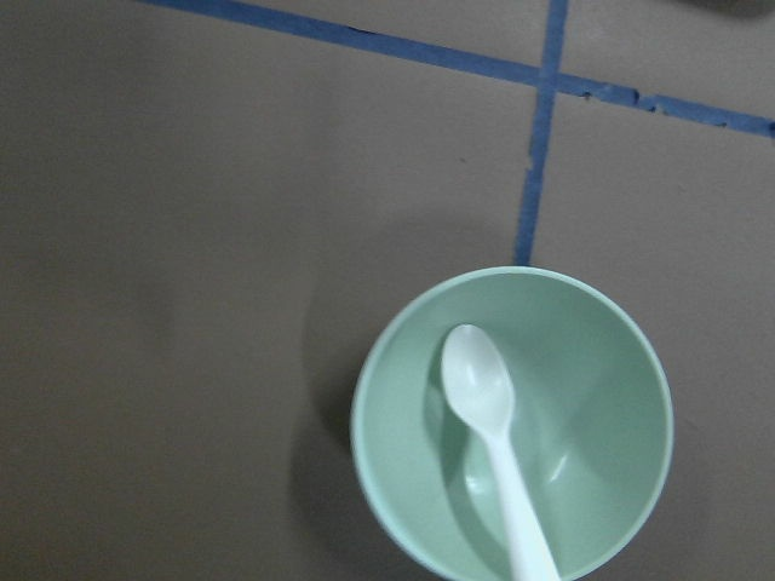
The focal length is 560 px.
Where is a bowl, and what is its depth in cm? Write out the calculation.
Location: (600, 389)
Opposite edges: (351, 423), (672, 423)
Size in the image = 672 - 351 = 321 px
Physical size ~ 13.7 cm
Depth = focal length * physical size / size in the image = 560 * 13.7 / 321 = 23.9 cm
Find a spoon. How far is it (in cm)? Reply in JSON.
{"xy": [484, 406], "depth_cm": 27.5}
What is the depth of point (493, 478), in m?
0.275
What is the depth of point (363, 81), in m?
0.279
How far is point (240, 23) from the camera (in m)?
0.272
